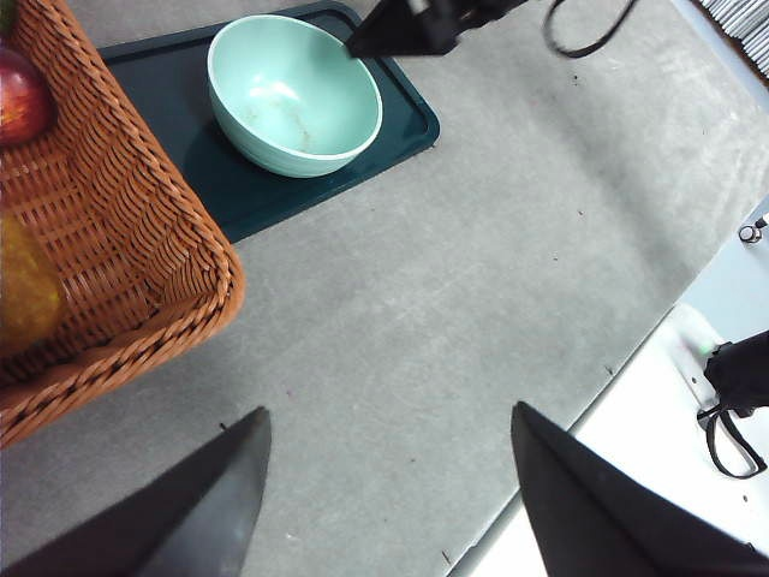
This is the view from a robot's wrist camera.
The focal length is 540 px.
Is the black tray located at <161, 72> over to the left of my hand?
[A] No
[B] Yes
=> B
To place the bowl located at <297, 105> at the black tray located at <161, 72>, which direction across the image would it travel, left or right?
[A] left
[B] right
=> A
